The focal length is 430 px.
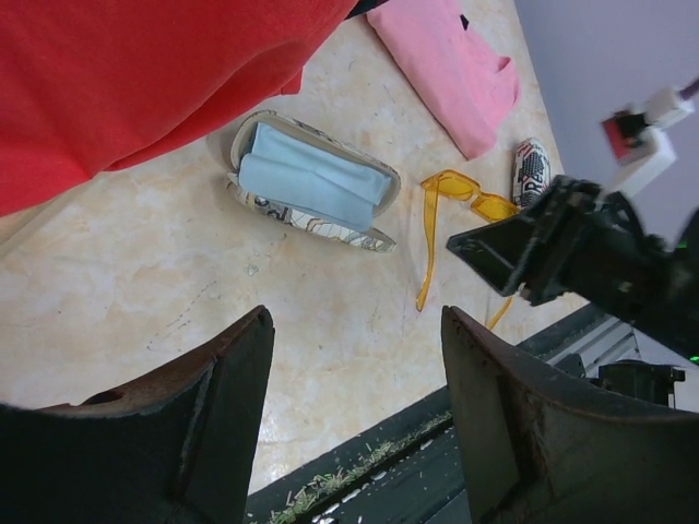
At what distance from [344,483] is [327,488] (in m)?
0.018

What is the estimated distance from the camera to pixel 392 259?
0.445 metres

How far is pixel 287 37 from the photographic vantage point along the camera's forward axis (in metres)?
0.164

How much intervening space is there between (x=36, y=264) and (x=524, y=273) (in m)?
0.339

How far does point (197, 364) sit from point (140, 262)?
0.781 ft

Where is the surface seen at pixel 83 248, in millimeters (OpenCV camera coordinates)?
(-180, -10, 281)

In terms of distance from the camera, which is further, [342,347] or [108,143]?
[342,347]

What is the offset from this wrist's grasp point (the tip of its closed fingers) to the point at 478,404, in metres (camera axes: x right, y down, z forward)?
(0.029, 0.016, -0.045)

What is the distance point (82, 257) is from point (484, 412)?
0.280 meters

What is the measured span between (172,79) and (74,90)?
49 millimetres

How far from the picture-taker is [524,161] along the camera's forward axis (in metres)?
0.597

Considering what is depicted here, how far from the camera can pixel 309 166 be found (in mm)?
374

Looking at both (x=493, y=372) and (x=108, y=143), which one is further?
(x=108, y=143)

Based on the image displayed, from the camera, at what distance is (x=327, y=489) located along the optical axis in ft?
1.207

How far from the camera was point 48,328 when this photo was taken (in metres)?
0.262

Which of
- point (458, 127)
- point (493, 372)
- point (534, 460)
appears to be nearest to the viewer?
point (534, 460)

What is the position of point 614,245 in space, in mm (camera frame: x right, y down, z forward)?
(177, -12, 289)

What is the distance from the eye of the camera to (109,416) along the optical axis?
0.179 feet

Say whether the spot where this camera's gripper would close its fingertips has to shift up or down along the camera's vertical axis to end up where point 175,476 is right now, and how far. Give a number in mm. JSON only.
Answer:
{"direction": "down", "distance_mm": 17}

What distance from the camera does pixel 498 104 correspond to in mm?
586

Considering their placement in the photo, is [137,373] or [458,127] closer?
[137,373]

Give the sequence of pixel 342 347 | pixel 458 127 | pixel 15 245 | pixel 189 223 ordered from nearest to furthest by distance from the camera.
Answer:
1. pixel 15 245
2. pixel 189 223
3. pixel 342 347
4. pixel 458 127

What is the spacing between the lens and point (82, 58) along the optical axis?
0.181 meters

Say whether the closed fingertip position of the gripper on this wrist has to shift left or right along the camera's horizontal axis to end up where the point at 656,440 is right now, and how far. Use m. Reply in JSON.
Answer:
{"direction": "right", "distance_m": 0.031}

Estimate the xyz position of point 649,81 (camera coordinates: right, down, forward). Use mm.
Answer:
(460, -284, 660)

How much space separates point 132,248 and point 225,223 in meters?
0.072

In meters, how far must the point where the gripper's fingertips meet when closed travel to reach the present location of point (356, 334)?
0.256
